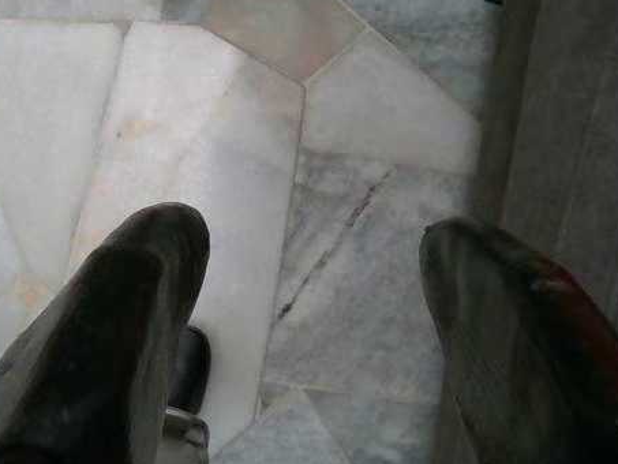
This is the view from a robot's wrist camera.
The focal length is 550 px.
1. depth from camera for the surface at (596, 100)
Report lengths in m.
0.368 m
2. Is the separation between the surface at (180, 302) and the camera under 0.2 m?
yes
